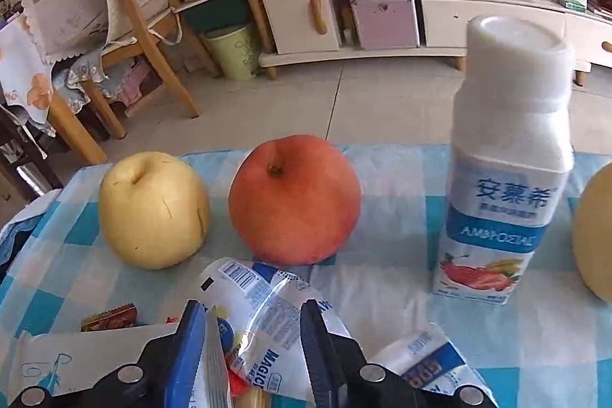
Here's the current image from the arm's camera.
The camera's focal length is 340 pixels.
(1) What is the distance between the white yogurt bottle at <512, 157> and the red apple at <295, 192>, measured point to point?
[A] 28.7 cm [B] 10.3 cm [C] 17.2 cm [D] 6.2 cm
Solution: [B] 10.3 cm
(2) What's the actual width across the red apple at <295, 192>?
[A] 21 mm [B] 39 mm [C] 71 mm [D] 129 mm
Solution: [C] 71 mm
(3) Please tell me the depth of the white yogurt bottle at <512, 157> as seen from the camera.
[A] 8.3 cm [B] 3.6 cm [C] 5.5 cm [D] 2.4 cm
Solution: [A] 8.3 cm
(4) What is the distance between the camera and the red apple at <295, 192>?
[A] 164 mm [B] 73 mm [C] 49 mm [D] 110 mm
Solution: [A] 164 mm
